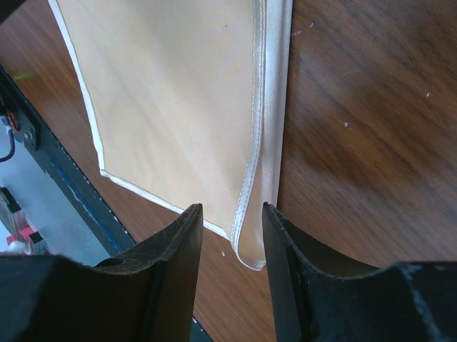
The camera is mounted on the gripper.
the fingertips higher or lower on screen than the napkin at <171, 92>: lower
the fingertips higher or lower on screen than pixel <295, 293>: higher
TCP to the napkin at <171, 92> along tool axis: 10.4 centimetres
